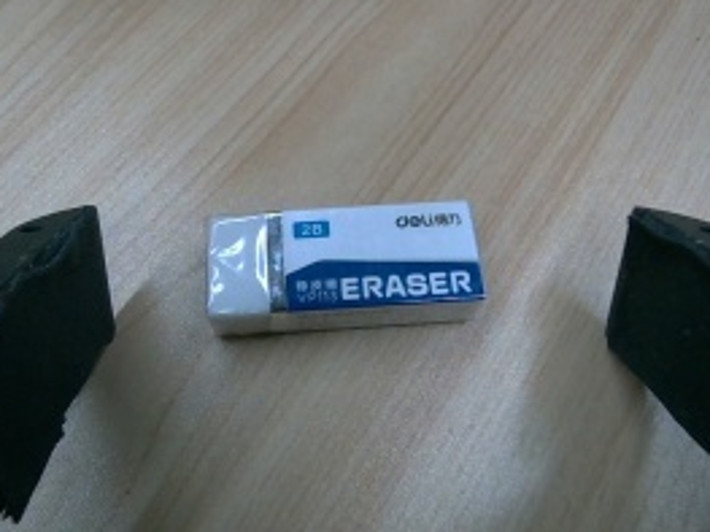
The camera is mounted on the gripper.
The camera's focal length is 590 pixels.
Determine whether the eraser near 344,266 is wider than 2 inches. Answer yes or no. no
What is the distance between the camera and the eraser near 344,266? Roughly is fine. 4 inches
